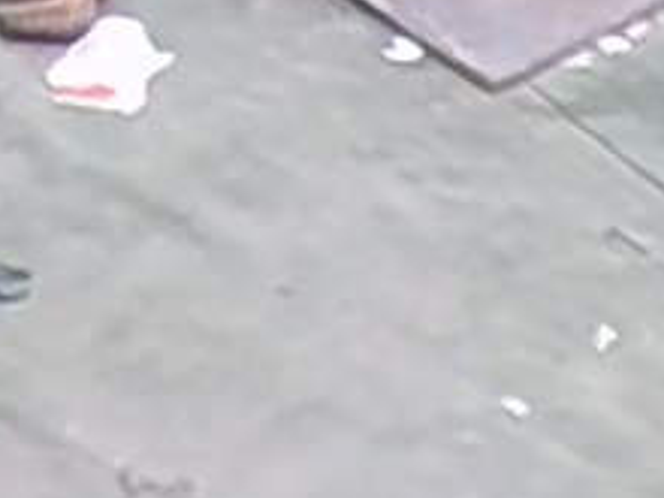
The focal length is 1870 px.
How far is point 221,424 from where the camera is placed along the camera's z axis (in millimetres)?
1050

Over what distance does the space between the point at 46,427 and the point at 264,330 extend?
140mm

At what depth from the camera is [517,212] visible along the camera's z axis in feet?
3.904

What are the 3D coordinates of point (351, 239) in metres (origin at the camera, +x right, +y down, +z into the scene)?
(0.012, -0.006, 1.137)

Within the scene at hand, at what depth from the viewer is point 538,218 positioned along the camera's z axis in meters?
1.189

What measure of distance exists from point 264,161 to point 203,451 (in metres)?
0.222

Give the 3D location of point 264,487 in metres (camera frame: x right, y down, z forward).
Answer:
(-0.037, 0.130, 1.026)

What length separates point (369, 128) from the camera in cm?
121.8

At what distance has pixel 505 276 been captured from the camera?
1146 millimetres

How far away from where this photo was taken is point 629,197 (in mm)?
1213

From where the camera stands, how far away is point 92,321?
3.571 ft

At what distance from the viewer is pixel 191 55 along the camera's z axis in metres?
1.274

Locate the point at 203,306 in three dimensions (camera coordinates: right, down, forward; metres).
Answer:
(-0.076, 0.034, 1.103)

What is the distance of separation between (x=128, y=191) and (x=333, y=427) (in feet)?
0.710

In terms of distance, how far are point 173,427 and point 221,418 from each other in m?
0.028

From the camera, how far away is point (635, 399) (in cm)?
109.0
